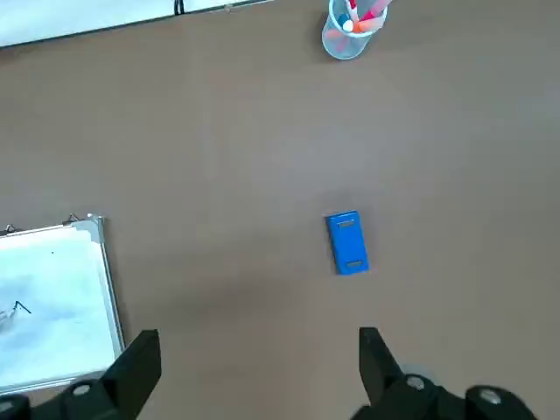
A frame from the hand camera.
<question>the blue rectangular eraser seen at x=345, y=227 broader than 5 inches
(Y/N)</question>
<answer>N</answer>
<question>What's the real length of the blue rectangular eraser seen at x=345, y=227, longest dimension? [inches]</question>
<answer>4.2 inches</answer>
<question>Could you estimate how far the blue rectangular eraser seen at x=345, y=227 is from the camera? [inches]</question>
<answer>23.4 inches</answer>
